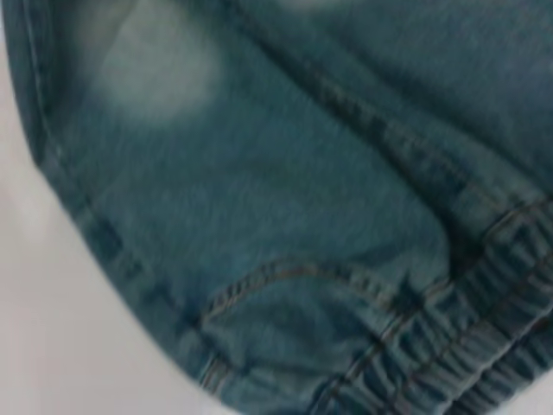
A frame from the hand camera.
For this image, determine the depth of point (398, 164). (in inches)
11.7 inches

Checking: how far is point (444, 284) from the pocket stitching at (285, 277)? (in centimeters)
8.4 centimeters

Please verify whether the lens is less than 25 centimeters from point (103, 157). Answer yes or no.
no

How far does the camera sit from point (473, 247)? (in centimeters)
26.8 centimeters

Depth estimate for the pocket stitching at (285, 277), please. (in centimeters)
29.0 centimeters

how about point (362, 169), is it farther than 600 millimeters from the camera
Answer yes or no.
no

